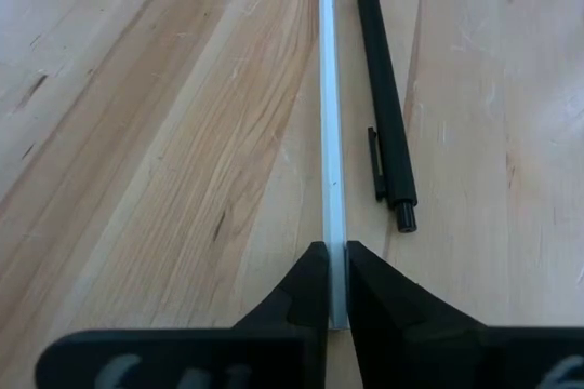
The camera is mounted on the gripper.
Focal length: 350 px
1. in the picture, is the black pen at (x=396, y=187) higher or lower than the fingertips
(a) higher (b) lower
a
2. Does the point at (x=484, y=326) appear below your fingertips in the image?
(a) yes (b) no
a
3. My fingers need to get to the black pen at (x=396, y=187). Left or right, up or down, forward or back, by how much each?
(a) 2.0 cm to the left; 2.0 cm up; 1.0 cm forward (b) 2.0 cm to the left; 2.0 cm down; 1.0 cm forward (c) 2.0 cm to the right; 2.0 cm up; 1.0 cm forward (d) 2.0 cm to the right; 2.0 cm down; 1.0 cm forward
c
